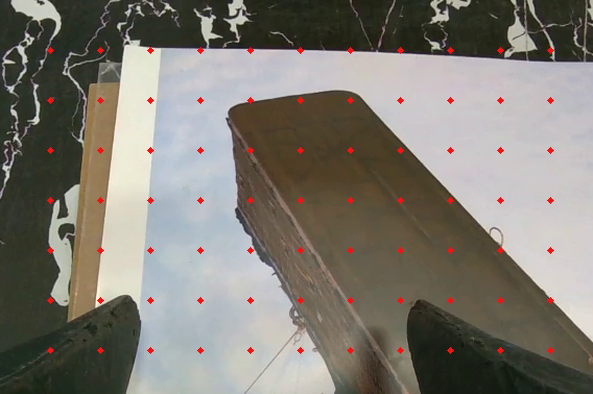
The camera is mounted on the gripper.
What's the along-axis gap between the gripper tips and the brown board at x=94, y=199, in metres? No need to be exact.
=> 0.05 m.
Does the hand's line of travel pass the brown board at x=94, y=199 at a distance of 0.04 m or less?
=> Nope.
